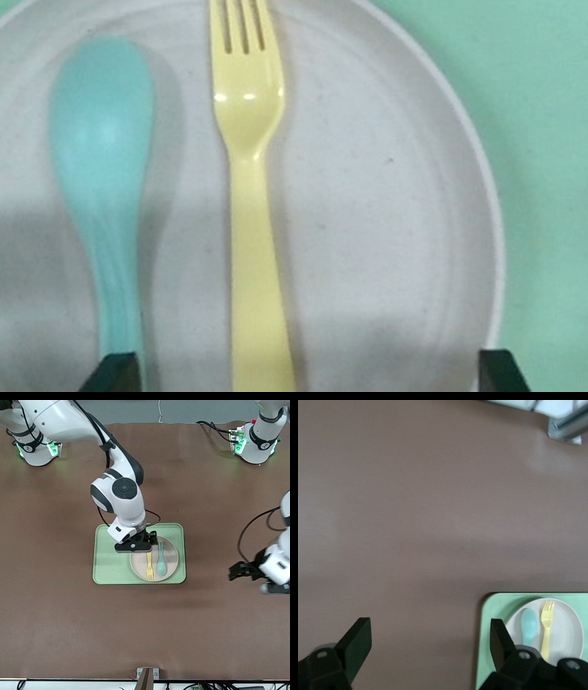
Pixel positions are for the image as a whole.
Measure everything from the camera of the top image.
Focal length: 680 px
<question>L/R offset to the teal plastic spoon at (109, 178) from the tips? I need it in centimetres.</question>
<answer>Left 6.7 cm.</answer>
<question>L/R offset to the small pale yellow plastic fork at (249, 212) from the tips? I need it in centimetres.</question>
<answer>Left 2.3 cm.</answer>
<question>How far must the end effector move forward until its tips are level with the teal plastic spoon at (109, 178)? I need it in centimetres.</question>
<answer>5.6 cm.</answer>
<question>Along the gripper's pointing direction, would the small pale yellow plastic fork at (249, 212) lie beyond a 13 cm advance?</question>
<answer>Nope.</answer>
